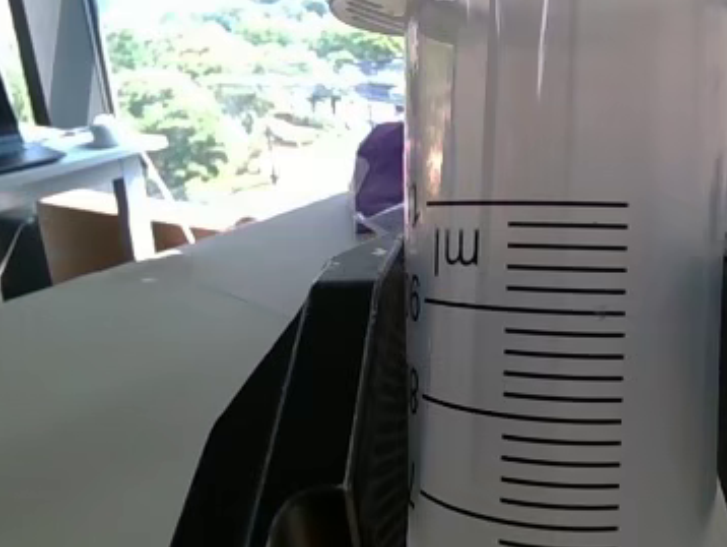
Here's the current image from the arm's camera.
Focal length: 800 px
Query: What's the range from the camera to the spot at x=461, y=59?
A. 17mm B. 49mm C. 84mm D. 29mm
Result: C.
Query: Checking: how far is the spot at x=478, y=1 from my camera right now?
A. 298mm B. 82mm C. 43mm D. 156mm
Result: B.
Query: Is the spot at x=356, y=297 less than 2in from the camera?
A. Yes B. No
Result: B.
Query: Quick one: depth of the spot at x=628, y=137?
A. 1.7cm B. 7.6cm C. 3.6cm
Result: B.
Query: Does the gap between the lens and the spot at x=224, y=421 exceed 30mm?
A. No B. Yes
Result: B.
